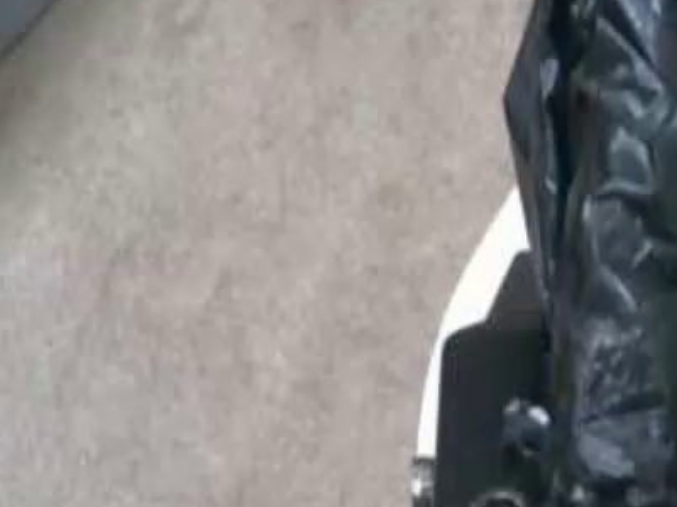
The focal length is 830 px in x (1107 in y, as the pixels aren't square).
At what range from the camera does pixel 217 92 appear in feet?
1.921

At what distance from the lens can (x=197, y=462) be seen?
0.455 meters

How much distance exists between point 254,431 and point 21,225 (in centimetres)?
21.1

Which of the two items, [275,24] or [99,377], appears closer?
[99,377]

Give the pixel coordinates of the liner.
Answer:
(645, 132)

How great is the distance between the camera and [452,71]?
1.788 ft

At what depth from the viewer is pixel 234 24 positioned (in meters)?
0.613

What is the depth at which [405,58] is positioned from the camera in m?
0.562

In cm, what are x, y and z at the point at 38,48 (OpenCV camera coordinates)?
(-21.6, -11.2, 64.8)

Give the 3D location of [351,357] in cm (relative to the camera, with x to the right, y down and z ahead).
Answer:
(0.8, 4.3, 46.1)

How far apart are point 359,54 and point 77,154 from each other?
0.642 feet

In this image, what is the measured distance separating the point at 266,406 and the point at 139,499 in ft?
0.246

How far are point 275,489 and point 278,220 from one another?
0.137 meters

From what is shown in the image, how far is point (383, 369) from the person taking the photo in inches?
17.81

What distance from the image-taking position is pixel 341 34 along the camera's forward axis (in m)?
0.587

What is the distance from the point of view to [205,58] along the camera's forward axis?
0.604 meters
